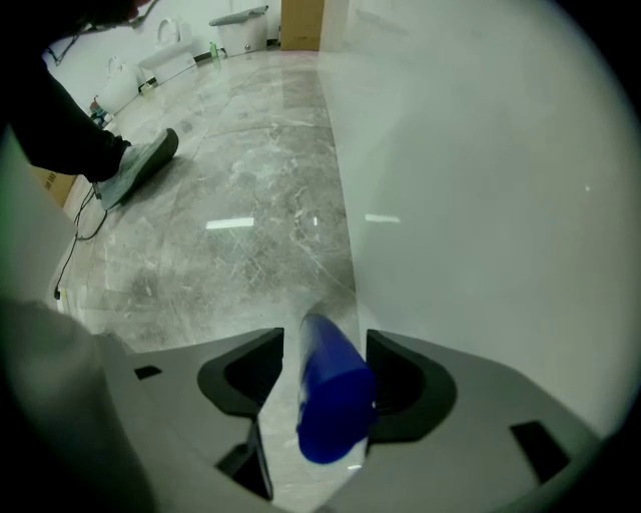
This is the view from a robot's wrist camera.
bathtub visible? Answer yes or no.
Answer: No.
